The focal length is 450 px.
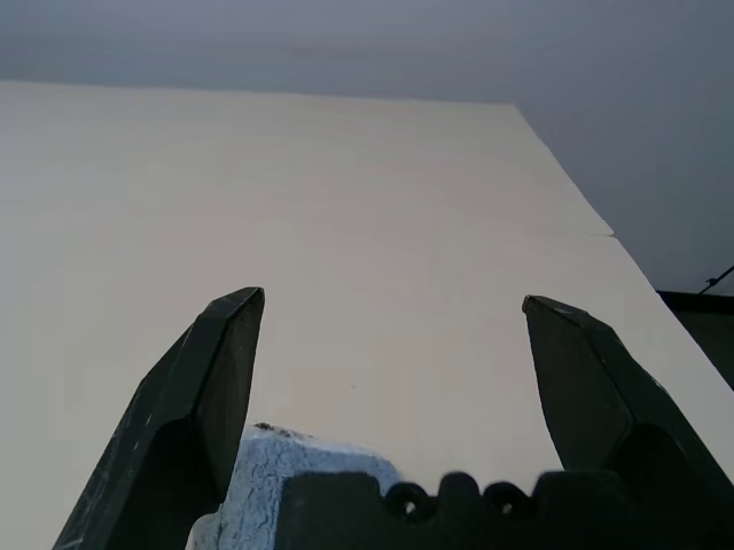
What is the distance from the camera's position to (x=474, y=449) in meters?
0.245

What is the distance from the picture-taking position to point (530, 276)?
0.380 m

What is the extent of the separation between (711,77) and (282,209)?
0.843m

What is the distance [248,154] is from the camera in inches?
21.78

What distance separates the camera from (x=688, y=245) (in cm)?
105.0

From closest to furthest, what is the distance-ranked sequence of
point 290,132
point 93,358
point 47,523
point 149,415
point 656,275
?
point 149,415
point 47,523
point 93,358
point 290,132
point 656,275

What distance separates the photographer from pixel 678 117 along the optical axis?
0.852 m

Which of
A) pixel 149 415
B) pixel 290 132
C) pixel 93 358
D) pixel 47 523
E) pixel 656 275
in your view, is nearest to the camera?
pixel 149 415

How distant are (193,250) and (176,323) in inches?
3.77

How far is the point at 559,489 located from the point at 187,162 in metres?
0.546

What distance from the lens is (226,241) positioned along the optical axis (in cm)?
41.2

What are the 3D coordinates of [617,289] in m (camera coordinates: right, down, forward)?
(0.211, 0.012, 0.369)

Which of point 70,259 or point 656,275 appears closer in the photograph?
point 70,259

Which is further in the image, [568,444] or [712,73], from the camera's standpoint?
[712,73]

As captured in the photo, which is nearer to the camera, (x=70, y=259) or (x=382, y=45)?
(x=70, y=259)

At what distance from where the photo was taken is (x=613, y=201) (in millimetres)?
961

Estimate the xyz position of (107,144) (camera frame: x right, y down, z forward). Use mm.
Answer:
(-317, -162, 559)

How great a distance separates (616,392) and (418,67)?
0.765 m

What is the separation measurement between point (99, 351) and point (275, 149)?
34.7 cm

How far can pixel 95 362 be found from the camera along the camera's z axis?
29.1 cm

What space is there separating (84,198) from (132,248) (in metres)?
0.111

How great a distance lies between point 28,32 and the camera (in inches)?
26.85

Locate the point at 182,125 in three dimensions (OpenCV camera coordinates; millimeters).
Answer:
(-245, -206, 619)
